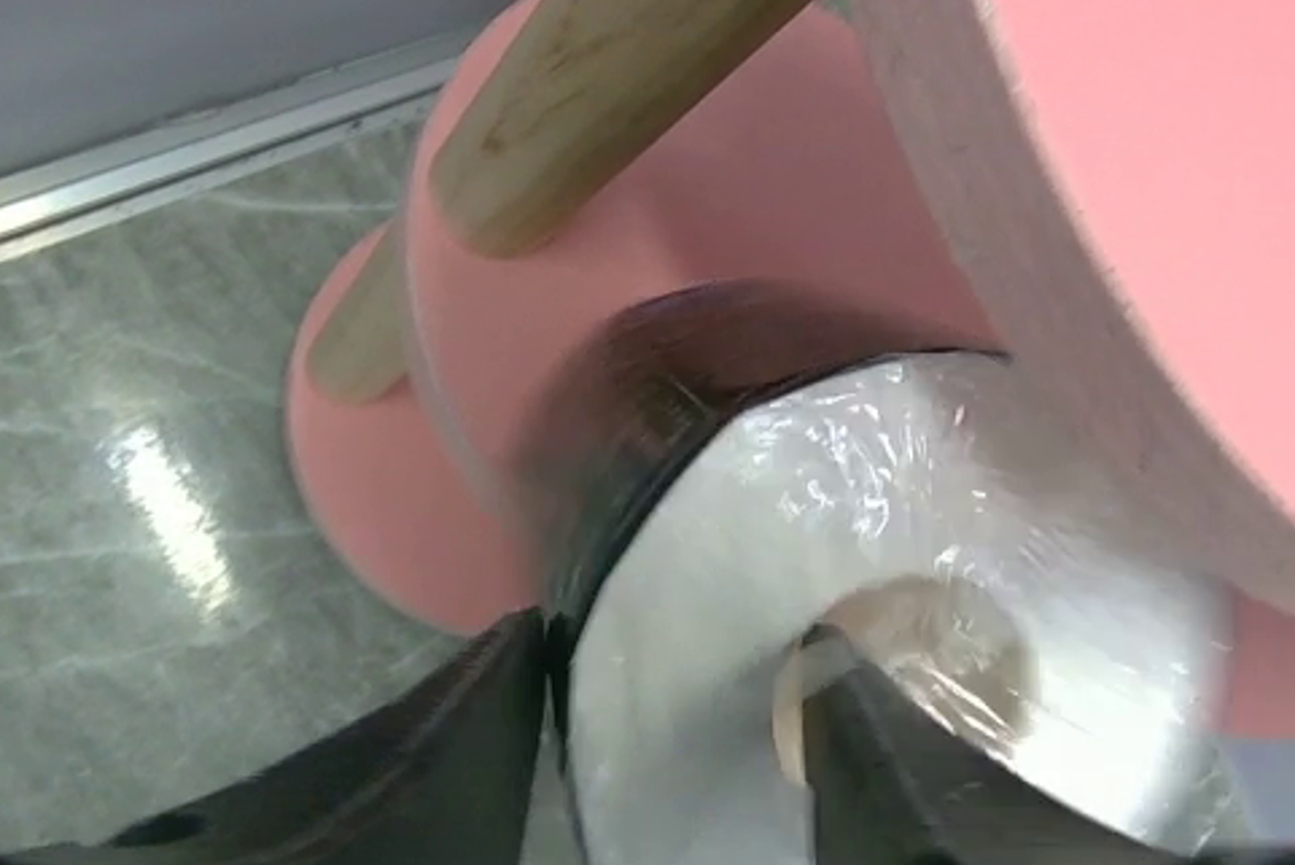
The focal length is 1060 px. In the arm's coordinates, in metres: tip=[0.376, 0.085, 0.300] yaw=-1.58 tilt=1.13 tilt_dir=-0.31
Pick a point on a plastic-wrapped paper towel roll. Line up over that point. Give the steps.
Plastic-wrapped paper towel roll: pixel (755, 456)
Where the gripper would land: (670, 644)
Gap right in the picture ≈ 0.001 m
Gap up in the picture ≈ 0.024 m
Picture right, in the arm's axes = (cos(yaw), sin(yaw)) = (cos(-1.58), sin(-1.58)) = (-0.009, -1.000)
Picture up, in the arm's axes = (-sin(yaw), cos(yaw)) = (1.000, -0.009)
Move = gap right * picture right + gap up * picture up = 0.001 * (-0.009, -1.000) + 0.024 * (1.000, -0.009) = (0.024, -0.001) m
Goal = tip + move = (0.376, 0.085) + (0.024, -0.001) = (0.400, 0.084) m
Length of the move = sqrt(0.024^2 + (-0.001)^2) = 0.024 m
Lined up already (within 0.02 m)? 0.024 >= 0.02, so no
